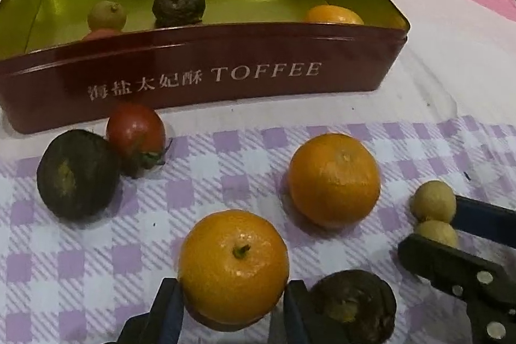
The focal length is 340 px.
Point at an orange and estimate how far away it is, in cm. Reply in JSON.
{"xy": [334, 179], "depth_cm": 12.9}
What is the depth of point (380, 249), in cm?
15.0
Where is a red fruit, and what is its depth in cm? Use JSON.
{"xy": [136, 132], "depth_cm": 13.7}
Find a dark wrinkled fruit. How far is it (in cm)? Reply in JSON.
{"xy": [79, 167], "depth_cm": 12.3}
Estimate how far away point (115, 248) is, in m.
0.137
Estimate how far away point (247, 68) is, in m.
0.159
